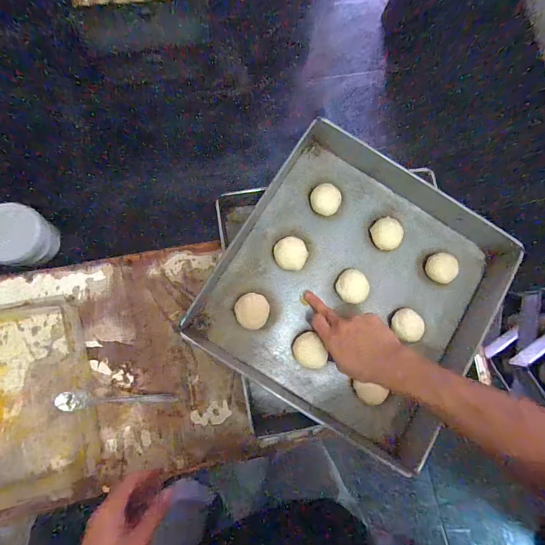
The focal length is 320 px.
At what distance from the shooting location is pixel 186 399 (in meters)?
0.57

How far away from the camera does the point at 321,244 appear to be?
0.56 meters

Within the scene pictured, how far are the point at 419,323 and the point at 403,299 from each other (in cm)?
5.4

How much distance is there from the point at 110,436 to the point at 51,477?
0.11 meters

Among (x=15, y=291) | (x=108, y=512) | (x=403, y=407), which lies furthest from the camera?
(x=15, y=291)

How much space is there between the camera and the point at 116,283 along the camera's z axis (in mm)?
578

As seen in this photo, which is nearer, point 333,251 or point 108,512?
point 108,512

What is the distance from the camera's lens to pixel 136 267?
1.917 feet

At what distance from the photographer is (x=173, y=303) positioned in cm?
58.7

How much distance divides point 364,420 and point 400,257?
28.5 centimetres

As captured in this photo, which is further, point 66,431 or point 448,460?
point 66,431

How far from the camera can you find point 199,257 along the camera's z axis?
59.8 centimetres

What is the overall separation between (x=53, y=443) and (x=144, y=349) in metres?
0.21

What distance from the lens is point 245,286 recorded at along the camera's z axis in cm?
54.3

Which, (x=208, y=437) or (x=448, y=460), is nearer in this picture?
(x=448, y=460)

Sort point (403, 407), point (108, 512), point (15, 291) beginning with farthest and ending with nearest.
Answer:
point (15, 291) > point (403, 407) > point (108, 512)

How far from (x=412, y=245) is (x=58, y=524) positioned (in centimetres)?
74.0

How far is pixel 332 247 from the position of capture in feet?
1.88

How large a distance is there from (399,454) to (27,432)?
607 mm

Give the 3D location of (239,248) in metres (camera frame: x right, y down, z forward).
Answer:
(-0.056, -0.040, 0.541)

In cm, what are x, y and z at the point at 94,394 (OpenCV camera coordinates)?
(-30.7, 21.0, 54.7)

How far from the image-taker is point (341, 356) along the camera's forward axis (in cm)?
45.9

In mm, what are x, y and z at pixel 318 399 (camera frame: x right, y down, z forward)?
(76, 209, 522)
